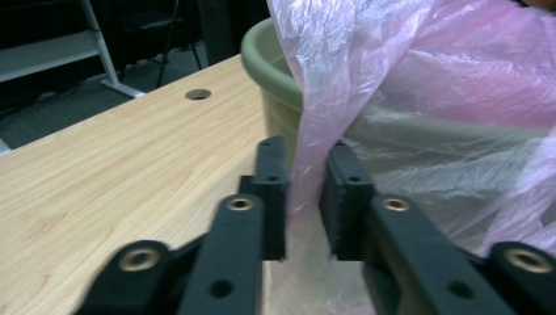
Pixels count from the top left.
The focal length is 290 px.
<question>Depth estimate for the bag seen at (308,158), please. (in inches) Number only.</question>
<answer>3.8</answer>
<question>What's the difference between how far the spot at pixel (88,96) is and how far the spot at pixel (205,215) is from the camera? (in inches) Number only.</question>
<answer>61.5</answer>
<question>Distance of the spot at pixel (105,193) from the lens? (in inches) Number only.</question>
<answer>13.5</answer>
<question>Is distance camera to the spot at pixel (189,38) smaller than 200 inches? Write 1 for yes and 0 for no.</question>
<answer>1</answer>
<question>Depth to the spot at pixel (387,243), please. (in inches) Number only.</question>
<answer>2.4</answer>
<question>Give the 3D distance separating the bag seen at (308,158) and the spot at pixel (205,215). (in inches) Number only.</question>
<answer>9.8</answer>
